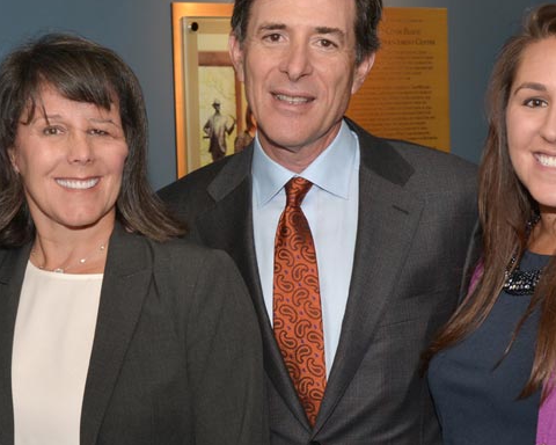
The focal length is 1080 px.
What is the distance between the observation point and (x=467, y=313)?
2.21 m

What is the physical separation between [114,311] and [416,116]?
1.92 meters

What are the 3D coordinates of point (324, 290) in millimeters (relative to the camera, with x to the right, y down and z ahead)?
(100, 146, 2321)

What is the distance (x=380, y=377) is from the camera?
223 cm

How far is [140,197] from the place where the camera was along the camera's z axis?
89.8 inches

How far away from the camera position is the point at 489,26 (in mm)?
3863

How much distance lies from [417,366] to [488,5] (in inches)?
77.2

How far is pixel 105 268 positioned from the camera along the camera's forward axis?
2108 millimetres

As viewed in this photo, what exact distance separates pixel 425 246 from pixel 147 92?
4.17 feet

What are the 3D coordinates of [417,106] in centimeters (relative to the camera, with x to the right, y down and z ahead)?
(47, -39, 373)

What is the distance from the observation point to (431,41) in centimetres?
376

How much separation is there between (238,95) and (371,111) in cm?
49

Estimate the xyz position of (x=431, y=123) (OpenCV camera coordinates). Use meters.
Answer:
(0.52, -0.34, 3.74)

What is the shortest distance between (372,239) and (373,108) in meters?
1.40

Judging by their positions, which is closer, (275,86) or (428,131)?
(275,86)

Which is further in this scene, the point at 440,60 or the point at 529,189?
the point at 440,60

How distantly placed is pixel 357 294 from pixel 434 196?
0.30m

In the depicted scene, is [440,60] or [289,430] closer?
[289,430]

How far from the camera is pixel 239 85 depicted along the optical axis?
3407 millimetres

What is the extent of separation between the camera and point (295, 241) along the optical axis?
2353mm

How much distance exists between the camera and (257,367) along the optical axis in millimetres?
2073
